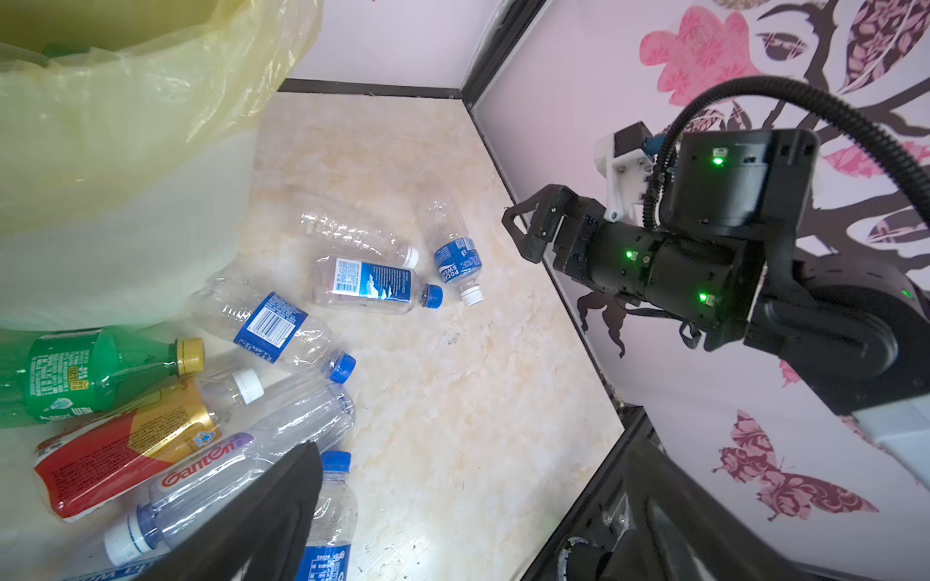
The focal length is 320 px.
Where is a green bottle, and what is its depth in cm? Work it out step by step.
Location: (95, 384)
Opposite edges: (94, 329), (104, 410)
Apparent span = sqrt((104 - 94)**2 + (410 - 329)**2) = 82 px
Real span ~ 5.9 cm
Depth = focal length * real span / apparent span = 320 * 5.9 / 82 = 23.0 cm
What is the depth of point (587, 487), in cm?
52.3
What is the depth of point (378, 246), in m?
0.465
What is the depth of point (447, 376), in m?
0.457
